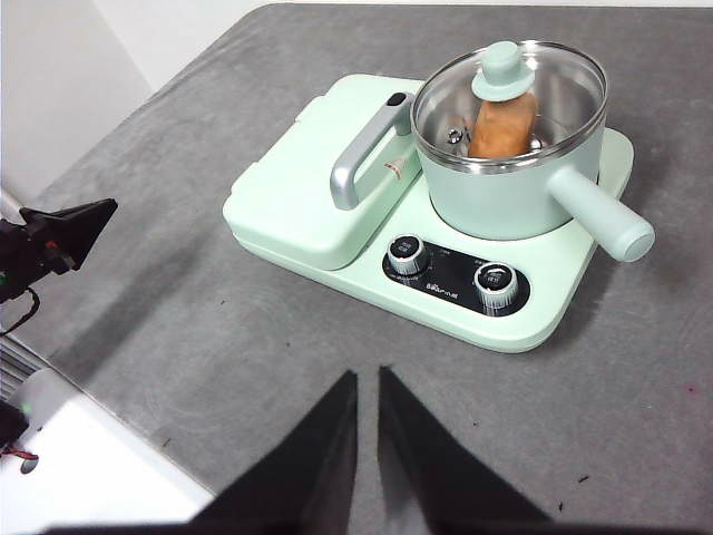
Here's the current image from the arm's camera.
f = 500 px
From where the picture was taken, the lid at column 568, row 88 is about 42.2 cm away.
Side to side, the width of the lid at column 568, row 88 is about 9.6 cm.
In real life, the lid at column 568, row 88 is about 15.1 cm long.
